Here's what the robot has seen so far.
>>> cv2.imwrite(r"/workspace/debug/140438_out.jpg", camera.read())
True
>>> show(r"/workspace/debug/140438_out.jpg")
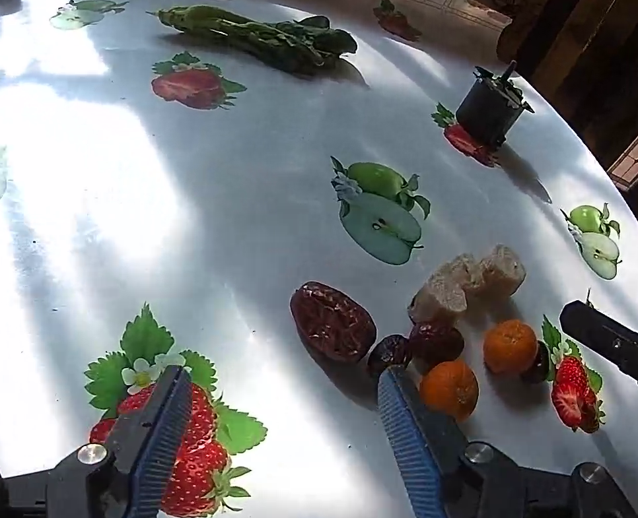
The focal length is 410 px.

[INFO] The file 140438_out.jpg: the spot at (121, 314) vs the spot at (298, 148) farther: The spot at (298, 148).
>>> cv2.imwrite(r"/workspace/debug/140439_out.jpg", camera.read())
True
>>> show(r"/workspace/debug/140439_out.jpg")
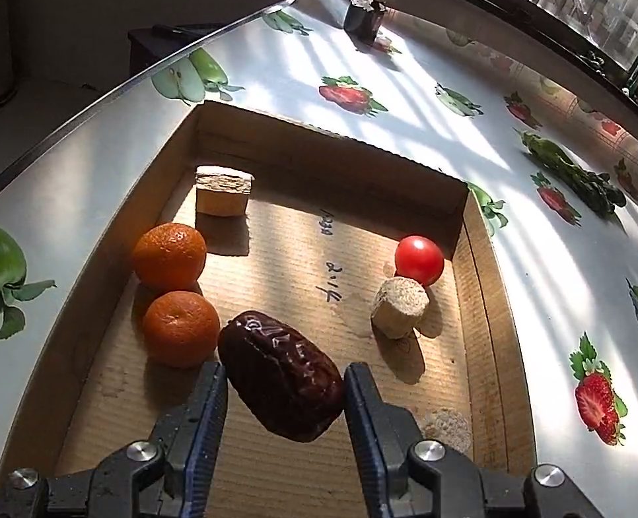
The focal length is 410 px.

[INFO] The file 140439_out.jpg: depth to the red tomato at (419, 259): 0.23 m.
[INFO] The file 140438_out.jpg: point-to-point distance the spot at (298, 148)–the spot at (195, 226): 0.10 m.
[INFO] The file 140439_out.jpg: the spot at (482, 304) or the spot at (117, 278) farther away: The spot at (482, 304).
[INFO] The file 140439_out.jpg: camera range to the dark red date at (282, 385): 0.11 m.
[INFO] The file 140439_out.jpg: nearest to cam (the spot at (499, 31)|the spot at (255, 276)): The spot at (255, 276).
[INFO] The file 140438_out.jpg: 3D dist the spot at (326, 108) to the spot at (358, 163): 0.07 m.
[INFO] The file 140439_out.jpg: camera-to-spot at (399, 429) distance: 0.09 m.
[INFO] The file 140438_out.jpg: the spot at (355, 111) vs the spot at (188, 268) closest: The spot at (188, 268).
